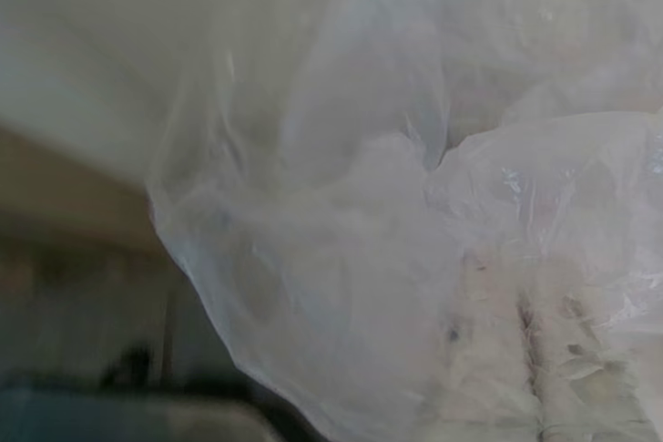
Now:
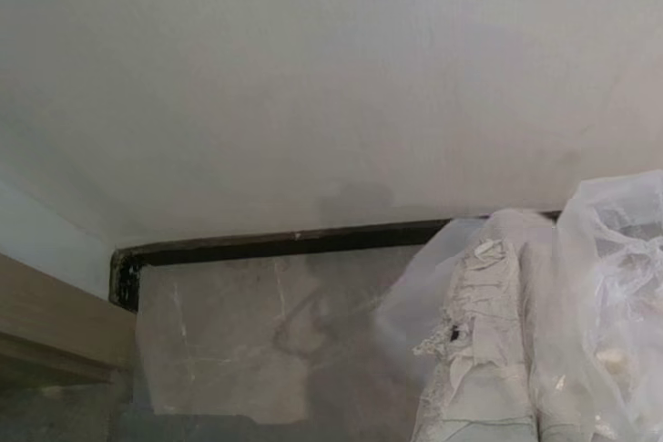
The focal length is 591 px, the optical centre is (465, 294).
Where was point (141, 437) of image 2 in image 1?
[196, 320]
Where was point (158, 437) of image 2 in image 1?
[211, 322]
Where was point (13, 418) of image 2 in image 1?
[84, 290]
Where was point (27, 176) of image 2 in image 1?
[102, 84]
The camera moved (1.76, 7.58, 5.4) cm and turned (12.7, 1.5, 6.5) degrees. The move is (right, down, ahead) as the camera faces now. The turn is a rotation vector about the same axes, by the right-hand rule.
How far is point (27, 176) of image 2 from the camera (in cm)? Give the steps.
Match in image 1: (102, 84)
Lens distortion: small
Without the rotation = (102, 84) rotated by (-12.7, -1.5, -6.5) degrees = (83, 262)
Parallax in y = 262 - 176 = 86 px
Pixels from centre = 262 - 294 = -32 px
Depth = (focal length * move down - pixels from centre * move ahead) / parallax = (591 * 7.58 - (-32) * 5.4) / 86 = (4479.78 - (-172.8)) / 86 = 4652.58 / 86 = 54.1 cm
